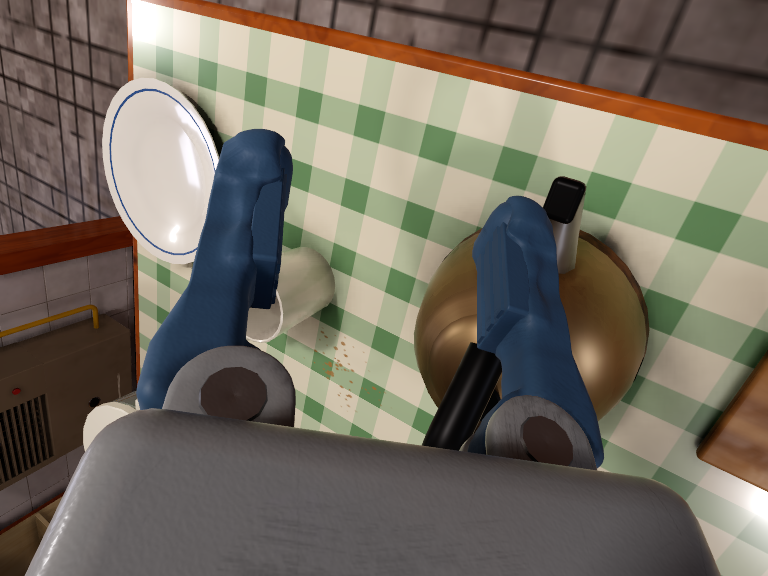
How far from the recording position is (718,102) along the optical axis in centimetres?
88.5

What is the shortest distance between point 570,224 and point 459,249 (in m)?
0.117

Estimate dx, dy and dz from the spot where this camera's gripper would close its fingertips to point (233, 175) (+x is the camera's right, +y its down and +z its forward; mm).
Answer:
(-34, -1, -24)

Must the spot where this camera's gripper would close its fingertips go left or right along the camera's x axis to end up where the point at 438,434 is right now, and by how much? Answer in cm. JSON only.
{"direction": "right", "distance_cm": 2.5}

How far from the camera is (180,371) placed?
2.56 inches

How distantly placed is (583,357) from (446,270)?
12.0cm

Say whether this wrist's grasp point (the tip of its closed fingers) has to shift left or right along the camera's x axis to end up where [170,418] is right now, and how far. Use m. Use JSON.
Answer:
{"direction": "left", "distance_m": 0.024}

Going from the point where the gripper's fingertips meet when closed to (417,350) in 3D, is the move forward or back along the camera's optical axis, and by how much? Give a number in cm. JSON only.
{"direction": "forward", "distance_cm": 23.6}

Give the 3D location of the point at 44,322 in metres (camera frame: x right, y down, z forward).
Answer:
(-1.168, 0.119, 1.550)

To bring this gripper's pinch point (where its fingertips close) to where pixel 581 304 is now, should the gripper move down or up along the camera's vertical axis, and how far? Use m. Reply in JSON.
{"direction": "down", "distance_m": 0.034}

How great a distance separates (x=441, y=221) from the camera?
1.392 feet

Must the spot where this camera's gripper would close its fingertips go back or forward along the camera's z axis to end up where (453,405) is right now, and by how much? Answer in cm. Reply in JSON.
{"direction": "forward", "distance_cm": 9.7}

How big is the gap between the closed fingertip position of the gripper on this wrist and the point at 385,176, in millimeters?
330

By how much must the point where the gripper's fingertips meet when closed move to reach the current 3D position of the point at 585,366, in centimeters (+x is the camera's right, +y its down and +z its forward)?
(12.7, 7.3, 16.7)

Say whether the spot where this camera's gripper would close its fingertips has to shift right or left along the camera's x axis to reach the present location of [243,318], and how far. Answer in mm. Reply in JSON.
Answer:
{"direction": "left", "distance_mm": 26}

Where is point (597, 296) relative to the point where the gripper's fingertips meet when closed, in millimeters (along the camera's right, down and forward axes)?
(143, 29, 185)

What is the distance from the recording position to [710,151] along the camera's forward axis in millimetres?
312

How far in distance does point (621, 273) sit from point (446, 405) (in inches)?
7.86

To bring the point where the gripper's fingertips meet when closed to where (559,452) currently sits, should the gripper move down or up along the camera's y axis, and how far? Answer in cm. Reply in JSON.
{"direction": "down", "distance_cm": 5.0}

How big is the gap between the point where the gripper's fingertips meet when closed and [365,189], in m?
0.343
